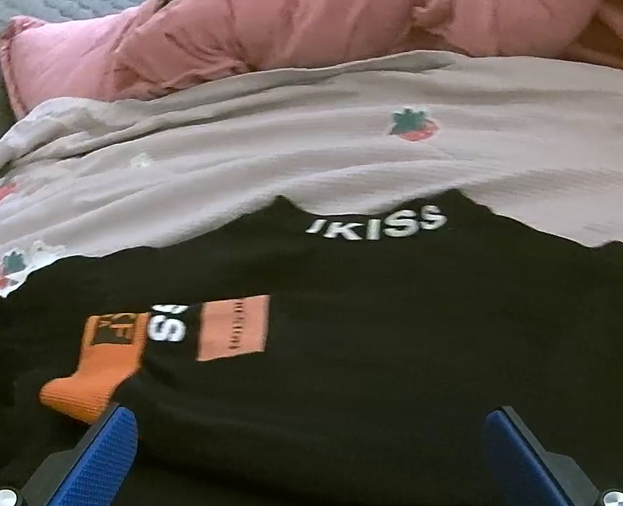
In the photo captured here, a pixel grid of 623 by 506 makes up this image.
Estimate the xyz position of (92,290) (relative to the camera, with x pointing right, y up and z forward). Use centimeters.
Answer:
(-16.6, -2.6, 29.6)

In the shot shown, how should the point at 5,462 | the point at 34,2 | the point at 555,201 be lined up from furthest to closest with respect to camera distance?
1. the point at 34,2
2. the point at 555,201
3. the point at 5,462

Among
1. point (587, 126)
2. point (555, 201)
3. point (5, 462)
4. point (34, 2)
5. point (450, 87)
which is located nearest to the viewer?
point (5, 462)

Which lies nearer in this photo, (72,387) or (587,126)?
(72,387)

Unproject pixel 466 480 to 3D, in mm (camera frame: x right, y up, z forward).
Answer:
(63, -90, 148)

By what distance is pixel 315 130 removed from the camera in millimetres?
418

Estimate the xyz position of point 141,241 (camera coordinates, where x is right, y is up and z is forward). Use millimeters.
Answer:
(-144, 11, 346)

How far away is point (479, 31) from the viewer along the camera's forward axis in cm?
40.5

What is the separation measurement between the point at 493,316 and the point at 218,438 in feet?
0.502

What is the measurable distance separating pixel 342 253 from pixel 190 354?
0.372 feet

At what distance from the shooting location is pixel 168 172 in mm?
435

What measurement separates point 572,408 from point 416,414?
7.6cm

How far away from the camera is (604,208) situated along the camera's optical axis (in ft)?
0.870

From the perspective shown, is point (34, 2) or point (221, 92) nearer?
point (221, 92)

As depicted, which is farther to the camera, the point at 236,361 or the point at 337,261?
the point at 337,261

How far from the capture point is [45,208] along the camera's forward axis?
1.404 ft

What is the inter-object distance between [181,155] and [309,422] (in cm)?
36.7

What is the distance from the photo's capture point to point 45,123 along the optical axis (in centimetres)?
56.1

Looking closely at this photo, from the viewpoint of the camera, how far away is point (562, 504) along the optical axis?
0.205 ft

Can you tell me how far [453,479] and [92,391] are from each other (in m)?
0.181

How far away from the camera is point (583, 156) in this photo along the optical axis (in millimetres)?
310

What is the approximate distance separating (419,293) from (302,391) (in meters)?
0.088

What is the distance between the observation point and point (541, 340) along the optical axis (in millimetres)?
196
